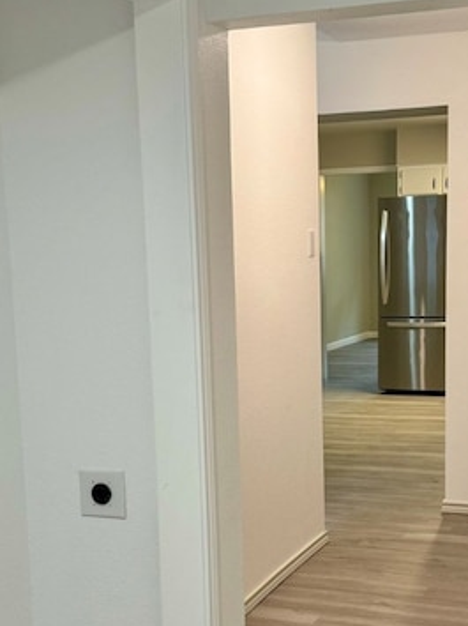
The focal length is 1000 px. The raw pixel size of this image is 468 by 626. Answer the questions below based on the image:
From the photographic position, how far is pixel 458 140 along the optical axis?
5.18 m

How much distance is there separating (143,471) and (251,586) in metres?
1.68

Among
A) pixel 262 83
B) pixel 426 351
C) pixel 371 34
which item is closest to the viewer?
pixel 262 83

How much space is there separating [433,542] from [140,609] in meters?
2.58

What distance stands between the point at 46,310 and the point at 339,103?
344cm

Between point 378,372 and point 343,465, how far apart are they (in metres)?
2.98

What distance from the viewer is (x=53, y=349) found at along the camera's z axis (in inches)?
102

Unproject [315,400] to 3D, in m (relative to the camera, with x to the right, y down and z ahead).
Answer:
(0.39, 0.42, 4.71)

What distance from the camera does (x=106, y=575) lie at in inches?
102

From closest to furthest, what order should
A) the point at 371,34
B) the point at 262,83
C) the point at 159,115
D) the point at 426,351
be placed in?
the point at 159,115 < the point at 262,83 < the point at 371,34 < the point at 426,351

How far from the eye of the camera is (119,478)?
2.55m

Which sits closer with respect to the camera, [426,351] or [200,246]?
[200,246]

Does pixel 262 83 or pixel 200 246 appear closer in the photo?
pixel 200 246

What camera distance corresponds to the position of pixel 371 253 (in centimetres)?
1323

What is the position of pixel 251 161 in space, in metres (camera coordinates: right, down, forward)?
(0.07, -0.59, 4.03)

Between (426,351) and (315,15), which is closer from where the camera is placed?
(315,15)

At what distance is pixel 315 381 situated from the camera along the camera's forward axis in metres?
4.72

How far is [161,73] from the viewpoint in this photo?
238 cm

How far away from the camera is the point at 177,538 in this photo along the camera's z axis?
8.01 ft

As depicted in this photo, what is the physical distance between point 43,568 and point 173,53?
1.35 metres

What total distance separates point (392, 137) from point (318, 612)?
22.1ft

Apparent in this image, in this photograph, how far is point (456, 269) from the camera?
523 centimetres

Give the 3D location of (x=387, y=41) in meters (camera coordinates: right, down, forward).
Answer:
(0.82, -1.42, 5.43)
